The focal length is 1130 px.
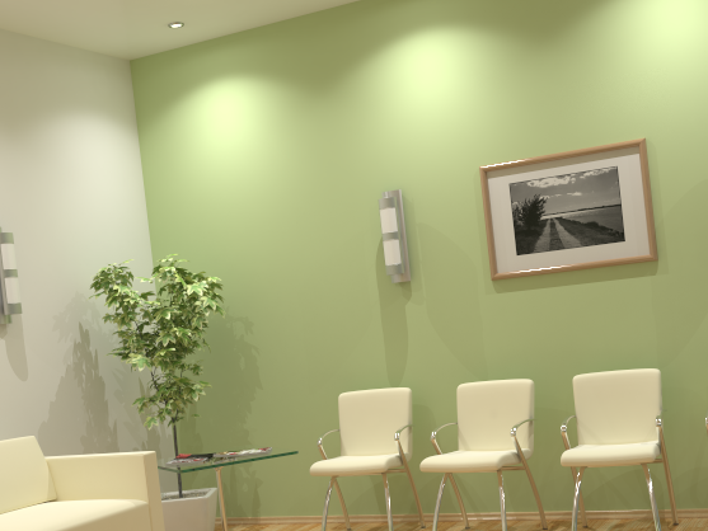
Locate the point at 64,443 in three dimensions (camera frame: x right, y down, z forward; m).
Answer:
(-1.82, 1.12, 6.98)

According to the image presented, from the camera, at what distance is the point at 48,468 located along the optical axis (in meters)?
6.31

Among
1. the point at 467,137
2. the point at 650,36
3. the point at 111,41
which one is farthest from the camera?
the point at 111,41

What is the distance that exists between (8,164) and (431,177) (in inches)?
102

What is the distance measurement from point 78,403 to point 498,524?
9.08 feet

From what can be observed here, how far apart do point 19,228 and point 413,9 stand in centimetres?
278

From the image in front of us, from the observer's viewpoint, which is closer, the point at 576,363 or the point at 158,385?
the point at 576,363

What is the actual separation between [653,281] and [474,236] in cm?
112

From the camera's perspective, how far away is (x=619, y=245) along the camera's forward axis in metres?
6.59

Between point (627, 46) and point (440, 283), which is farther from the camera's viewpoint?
point (440, 283)

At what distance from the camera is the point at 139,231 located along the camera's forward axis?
7.96 metres

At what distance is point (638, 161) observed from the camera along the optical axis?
6.54 metres

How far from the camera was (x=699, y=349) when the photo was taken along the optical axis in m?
6.39

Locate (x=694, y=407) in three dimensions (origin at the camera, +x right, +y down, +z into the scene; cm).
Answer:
(193, 80, 640)

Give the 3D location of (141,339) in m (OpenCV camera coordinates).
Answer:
(-1.38, 0.48, 7.25)

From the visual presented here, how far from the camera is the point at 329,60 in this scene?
742 cm

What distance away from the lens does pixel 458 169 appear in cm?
702

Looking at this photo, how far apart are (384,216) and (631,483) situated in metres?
2.19

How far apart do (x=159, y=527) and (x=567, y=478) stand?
2444 millimetres

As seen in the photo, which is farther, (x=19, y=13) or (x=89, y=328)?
(x=89, y=328)

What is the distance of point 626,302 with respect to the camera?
259 inches

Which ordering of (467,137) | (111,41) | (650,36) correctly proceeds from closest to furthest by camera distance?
1. (650,36)
2. (467,137)
3. (111,41)

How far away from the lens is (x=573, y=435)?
670cm
